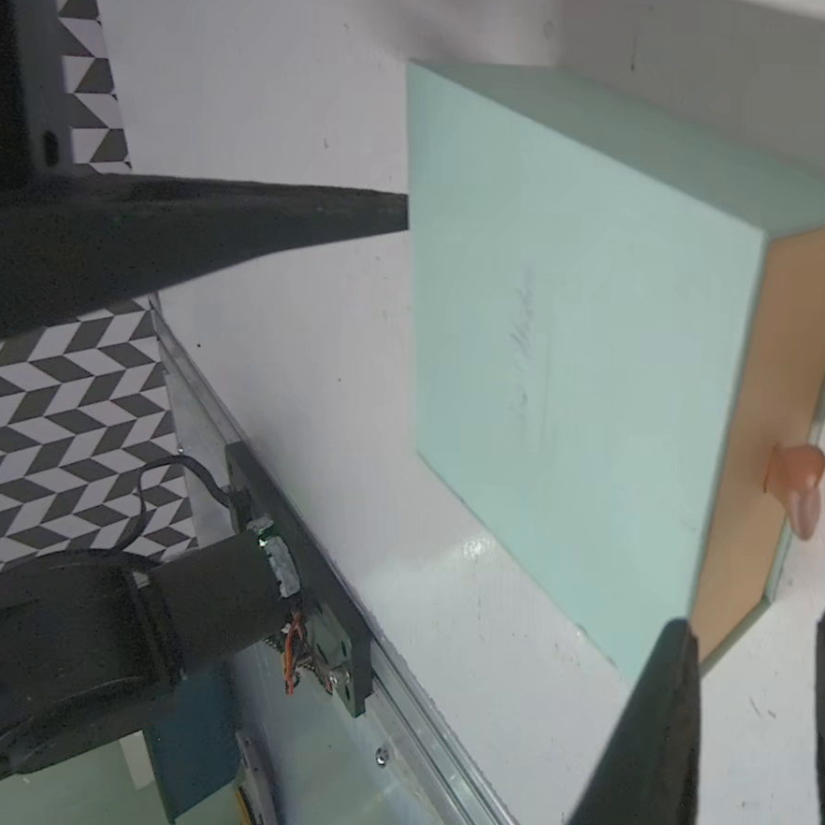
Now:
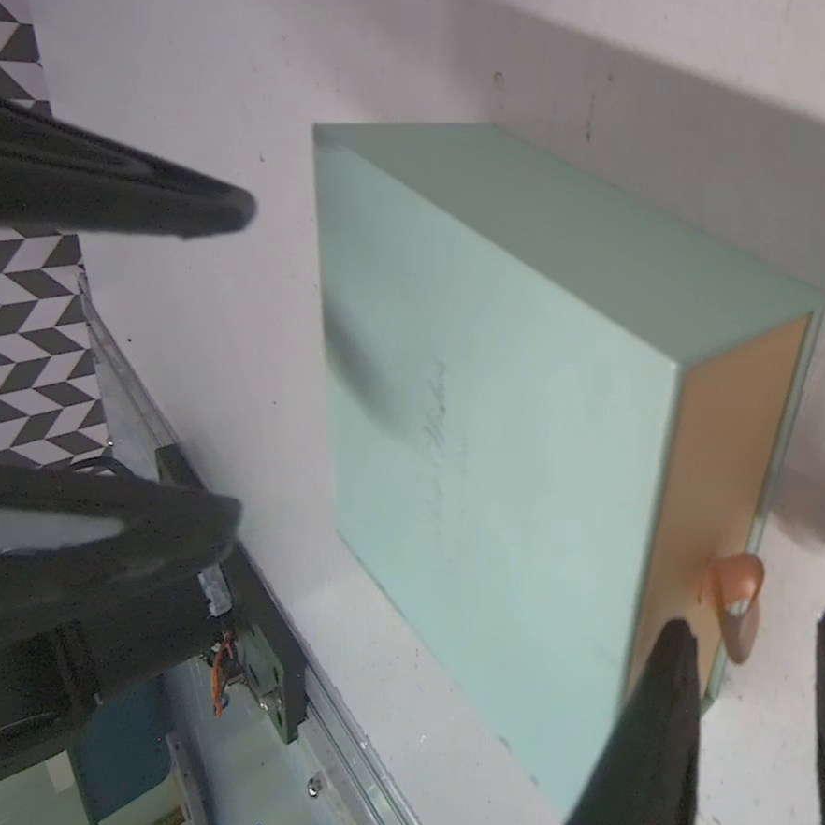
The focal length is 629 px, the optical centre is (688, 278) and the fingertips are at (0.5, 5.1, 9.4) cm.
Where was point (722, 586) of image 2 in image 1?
[788, 472]
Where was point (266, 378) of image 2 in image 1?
[332, 362]
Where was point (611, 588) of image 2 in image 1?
[696, 454]
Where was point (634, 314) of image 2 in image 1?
[717, 193]
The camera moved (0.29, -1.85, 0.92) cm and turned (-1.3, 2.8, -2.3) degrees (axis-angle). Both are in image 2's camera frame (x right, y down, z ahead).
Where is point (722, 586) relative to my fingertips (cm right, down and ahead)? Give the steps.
Same point in image 1: (788, 472)
Lens distortion: small
Without the rotation = (788, 472) rotated by (1.3, -2.8, 2.3) degrees = (749, 459)
Disparity in y = 459 - 586 = -127 px
Pixels from centre = 459 - 278 = 181 px
Depth = (focal length * move down - pixels from centre * move ahead) / disparity = (629 * (-1.85) - 181 * 0.92) / (-127) = (-1163.65 - 166.52) / (-127) = -1330.17 / (-127) = 10.5 cm
Right of the camera ≈ 0.6 cm
Down from the camera ≈ 4.8 cm
Offset = (right, down, depth) - fingertips = (0.6, 4.8, 10.5) - (0.5, 5.1, 9.4) = (0.1, -0.3, 1.1) cm
Between the fingers? maybe
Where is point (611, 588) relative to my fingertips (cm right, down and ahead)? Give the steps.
Same point in image 1: (696, 454)
Lens distortion: small
Without the rotation = (696, 454) rotated by (1.3, -2.8, 2.3) degrees = (659, 438)
Disparity in y = 438 - 588 = -150 px
Pixels from centre = 438 - 278 = 160 px
Depth = (focal length * move down - pixels from centre * move ahead) / disparity = (629 * (-1.85) - 160 * 0.92) / (-150) = (-1163.65 - 147.2) / (-150) = -1310.85 / (-150) = 8.7 cm
Right of the camera ≈ -1.1 cm
Down from the camera ≈ 4.0 cm
Offset = (right, down, depth) - fingertips = (-1.1, 4.0, 8.7) - (0.5, 5.1, 9.4) = (-1.6, -1.1, -0.7) cm
Between the fingers? maybe
